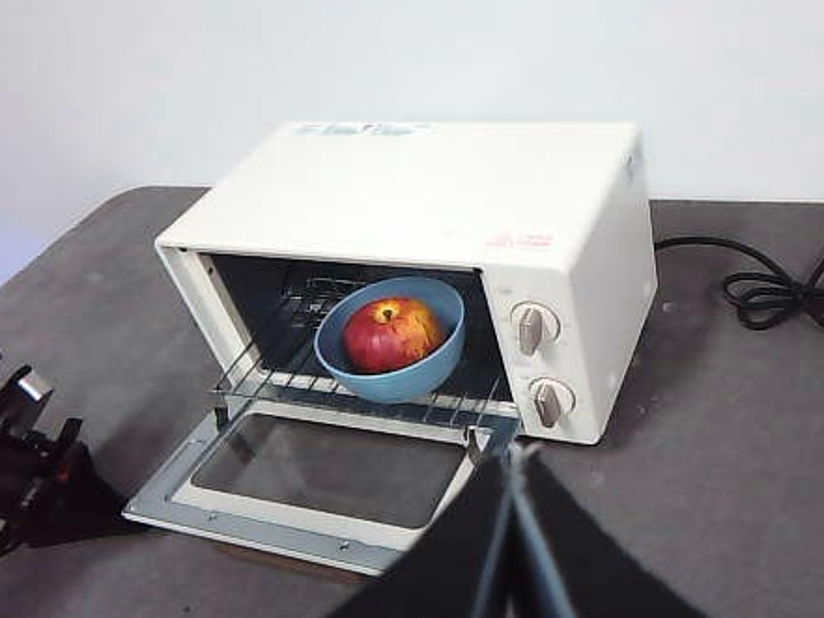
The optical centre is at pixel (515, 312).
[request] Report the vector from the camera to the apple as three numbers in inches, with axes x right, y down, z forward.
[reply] (-3.7, 0.6, 25.2)
